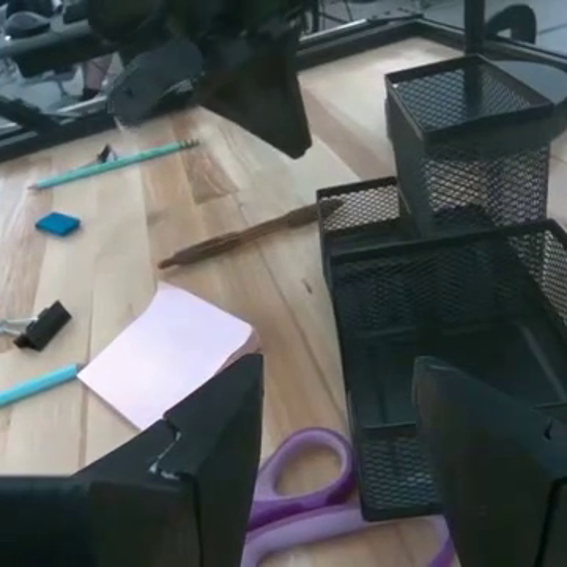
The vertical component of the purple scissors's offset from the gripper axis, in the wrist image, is 9.6 centimetres down.
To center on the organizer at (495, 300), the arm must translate right.
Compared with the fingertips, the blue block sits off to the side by 21.7 centimetres to the left.
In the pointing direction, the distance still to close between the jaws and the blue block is 34.3 centimetres.
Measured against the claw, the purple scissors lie left.
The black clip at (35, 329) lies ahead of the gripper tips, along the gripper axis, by 19.5 centimetres.
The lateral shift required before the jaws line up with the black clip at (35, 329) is 17.3 centimetres to the left.
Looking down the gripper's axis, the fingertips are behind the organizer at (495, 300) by 13.6 centimetres.
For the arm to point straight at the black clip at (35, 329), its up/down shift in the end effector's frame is 8.2 centimetres down.
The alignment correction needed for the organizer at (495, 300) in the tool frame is 8.9 centimetres to the right and 3.8 centimetres down.
